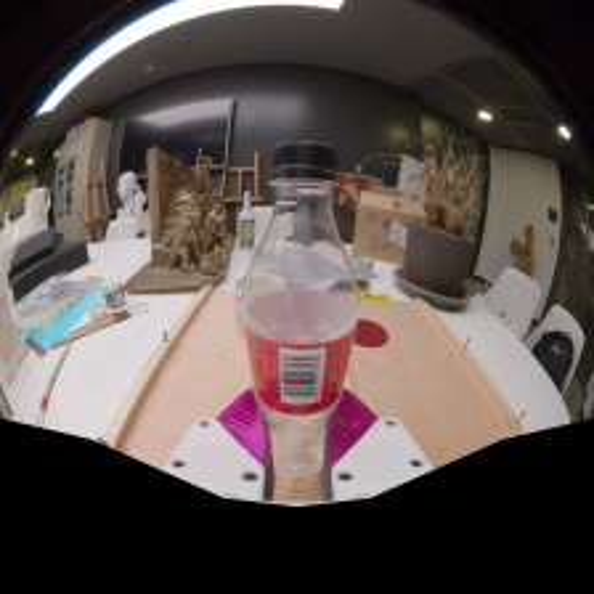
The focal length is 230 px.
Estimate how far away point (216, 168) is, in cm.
201.8
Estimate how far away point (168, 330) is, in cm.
35.3
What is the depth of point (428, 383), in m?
0.307
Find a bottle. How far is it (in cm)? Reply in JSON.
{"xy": [300, 303], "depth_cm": 7.9}
